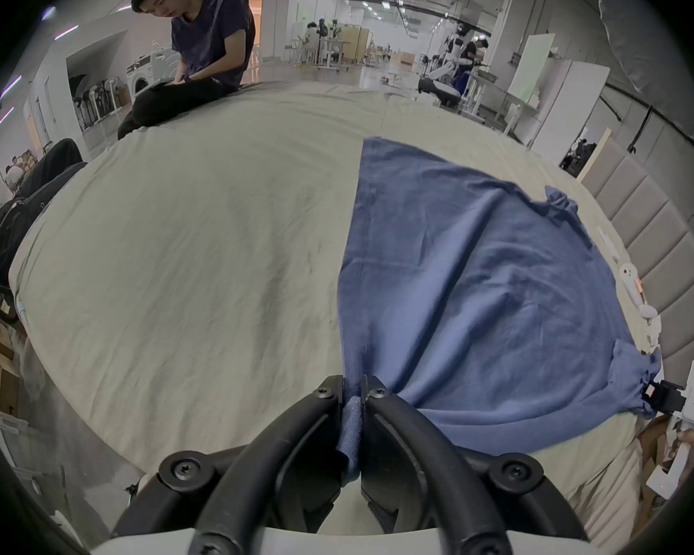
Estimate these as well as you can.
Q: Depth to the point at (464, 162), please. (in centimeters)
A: 39.9 centimeters.
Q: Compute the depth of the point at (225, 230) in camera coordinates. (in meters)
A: 0.214 meters.
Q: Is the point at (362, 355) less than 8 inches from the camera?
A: Yes.
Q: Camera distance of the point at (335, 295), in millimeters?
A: 188 millimeters.
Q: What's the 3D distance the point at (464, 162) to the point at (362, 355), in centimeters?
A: 45.2 centimeters.
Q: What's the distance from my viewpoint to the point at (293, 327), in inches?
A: 6.6 inches.
